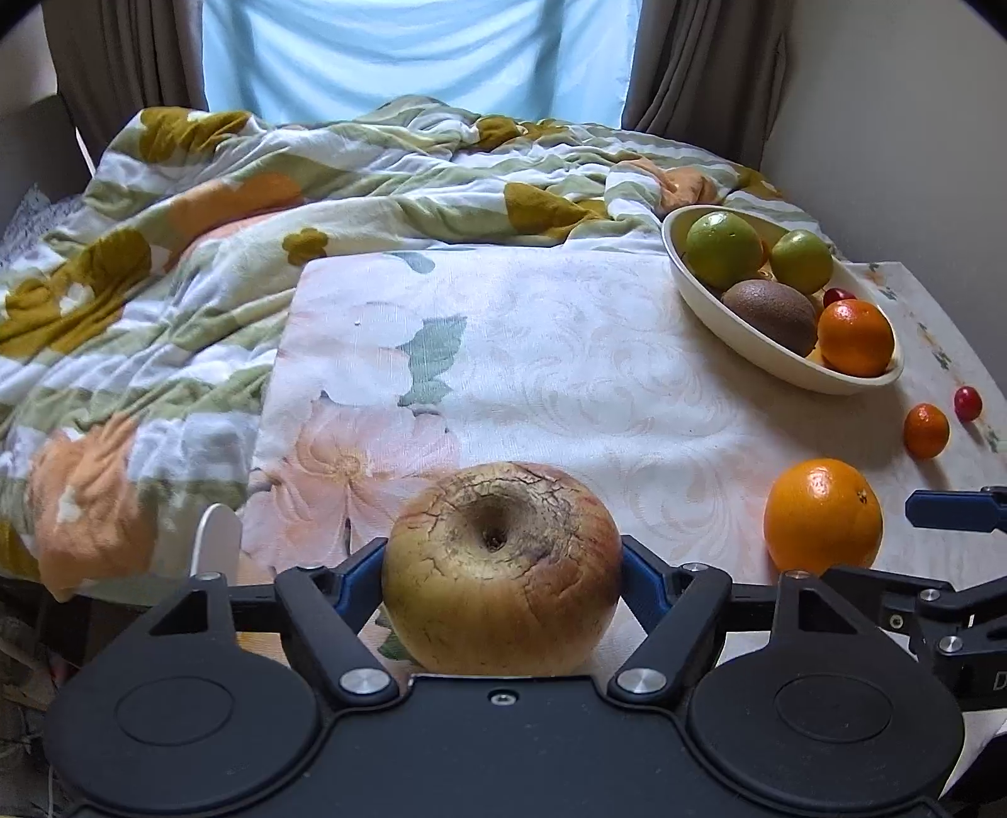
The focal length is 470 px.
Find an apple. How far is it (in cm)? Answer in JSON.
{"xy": [501, 575], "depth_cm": 10.6}
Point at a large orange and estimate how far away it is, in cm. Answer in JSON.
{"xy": [823, 512], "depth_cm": 14.6}
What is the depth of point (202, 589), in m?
0.080
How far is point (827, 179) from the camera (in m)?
0.865
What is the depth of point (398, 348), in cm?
23.4
